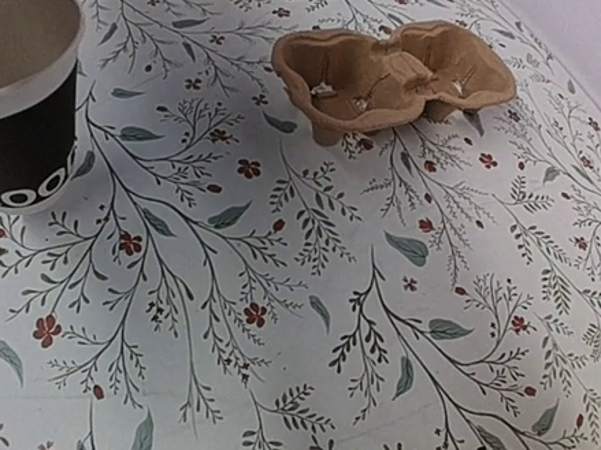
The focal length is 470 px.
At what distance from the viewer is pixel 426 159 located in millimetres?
356

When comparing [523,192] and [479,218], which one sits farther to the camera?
[523,192]

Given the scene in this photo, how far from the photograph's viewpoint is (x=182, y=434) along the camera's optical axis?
0.22m

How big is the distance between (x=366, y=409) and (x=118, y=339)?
0.15 meters

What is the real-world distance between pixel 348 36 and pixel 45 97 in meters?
0.25

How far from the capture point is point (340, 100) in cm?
36.6

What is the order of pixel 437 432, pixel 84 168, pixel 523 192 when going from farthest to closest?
1. pixel 523 192
2. pixel 84 168
3. pixel 437 432

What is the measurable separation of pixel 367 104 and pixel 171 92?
154 mm

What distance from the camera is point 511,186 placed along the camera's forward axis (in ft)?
1.19

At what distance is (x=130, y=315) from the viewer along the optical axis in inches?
9.85

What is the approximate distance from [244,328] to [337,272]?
6.9 cm

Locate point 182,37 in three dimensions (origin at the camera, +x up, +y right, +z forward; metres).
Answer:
(0.166, -0.101, 0.379)

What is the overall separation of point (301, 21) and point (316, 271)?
26.0 centimetres

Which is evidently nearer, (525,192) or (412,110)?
(412,110)

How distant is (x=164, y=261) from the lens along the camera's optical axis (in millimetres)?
271

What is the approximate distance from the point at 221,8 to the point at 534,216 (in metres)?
0.34

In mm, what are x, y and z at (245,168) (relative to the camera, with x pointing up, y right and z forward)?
(39, -37, 317)

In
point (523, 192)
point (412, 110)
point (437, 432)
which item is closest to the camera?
point (437, 432)

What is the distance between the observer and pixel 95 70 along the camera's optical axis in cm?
34.1

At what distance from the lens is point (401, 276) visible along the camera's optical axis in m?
0.30

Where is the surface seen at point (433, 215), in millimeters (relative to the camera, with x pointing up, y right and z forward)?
(7, 96, 328)

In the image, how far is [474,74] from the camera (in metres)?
0.39
